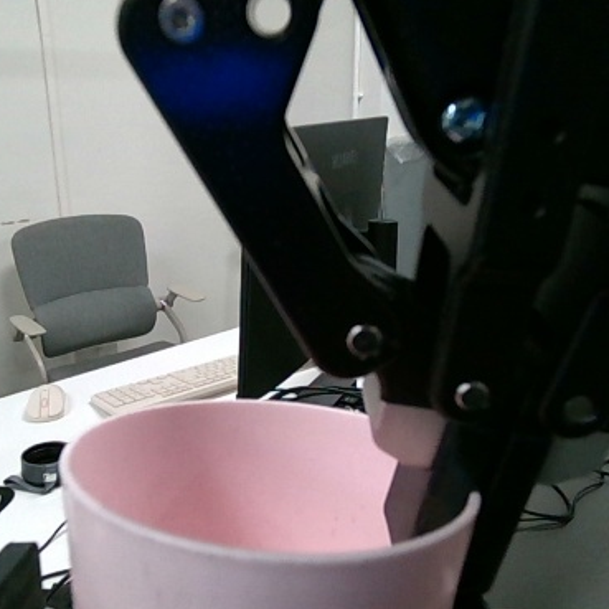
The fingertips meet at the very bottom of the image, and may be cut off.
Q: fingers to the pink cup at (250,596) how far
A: about 80 mm
